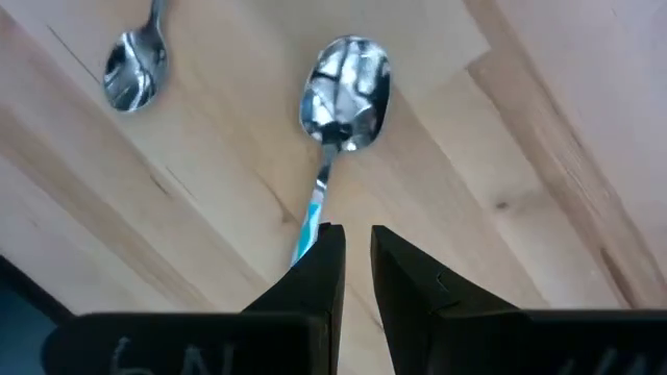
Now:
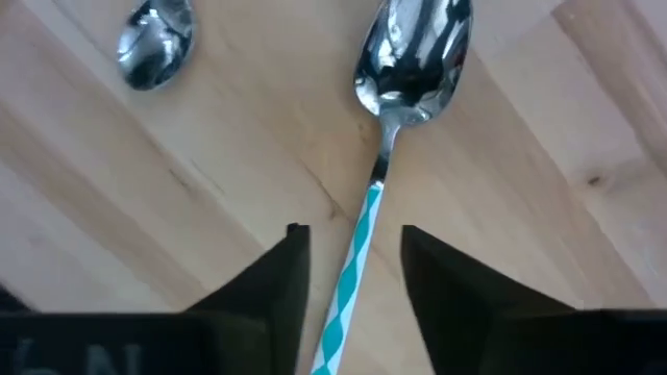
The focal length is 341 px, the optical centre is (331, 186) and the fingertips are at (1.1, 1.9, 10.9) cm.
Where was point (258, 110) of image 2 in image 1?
[223, 132]
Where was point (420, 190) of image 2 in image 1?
[355, 203]
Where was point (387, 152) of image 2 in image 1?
[327, 171]
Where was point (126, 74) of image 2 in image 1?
[111, 98]
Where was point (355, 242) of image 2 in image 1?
[300, 244]
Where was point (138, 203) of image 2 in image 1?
[124, 202]
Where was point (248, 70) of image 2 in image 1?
[214, 99]
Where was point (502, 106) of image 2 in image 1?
[424, 139]
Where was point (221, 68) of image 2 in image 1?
[192, 96]
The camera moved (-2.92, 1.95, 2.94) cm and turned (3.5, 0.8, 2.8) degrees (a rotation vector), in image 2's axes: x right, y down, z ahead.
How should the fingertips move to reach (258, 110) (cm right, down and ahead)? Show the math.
Match in image 1: (223, 132)
Lens distortion: small
Without the rotation = (223, 132) rotated by (-3.5, -0.8, -2.8) degrees = (217, 158)
Disparity in y = 158 - 110 = 48 px
Pixels from centre = 158 - 186 = -28 px
Depth = (focal length * move down - pixels from centre * move ahead) / disparity = (341 * 1.95 - (-28) * 2.94) / 48 = (664.95 - (-82.32)) / 48 = 747.27 / 48 = 15.6 cm
Right of the camera = (x - centre x) * depth / focal length = (258 - 331) * 15.6 / 341 = -3.3 cm
Down from the camera = (y - centre y) * depth / focal length = (110 - 186) * 15.6 / 341 = -3.5 cm
Offset = (right, down, depth) - fingertips = (-3.3, -3.5, 15.6) - (1.1, 1.9, 10.9) = (-4.4, -5.4, 4.7) cm
Is that point where the fingertips would close? no
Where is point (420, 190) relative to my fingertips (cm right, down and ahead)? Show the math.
Match in image 1: (355, 203)
Lens distortion: small
Without the rotation = (355, 203) rotated by (-3.5, -0.8, -2.8) degrees = (352, 223)
Disparity in x = 352 - 420 = -68 px
Pixels from centre = 352 - 331 = 21 px
Depth = (focal length * move right - pixels from centre * move ahead) / disparity = (341 * (-2.92) - 21 * 2.94) / (-68) = (-995.72 - 61.74) / (-68) = -1057.46 / (-68) = 15.6 cm
Right of the camera = (x - centre x) * depth / focal length = (420 - 331) * 15.6 / 341 = 4.1 cm
Down from the camera = (y - centre y) * depth / focal length = (190 - 186) * 15.6 / 341 = 0.2 cm
Offset = (right, down, depth) - fingertips = (4.1, 0.2, 15.6) - (1.1, 1.9, 10.9) = (3.0, -1.7, 4.7) cm
Is that point where the fingertips would close? no
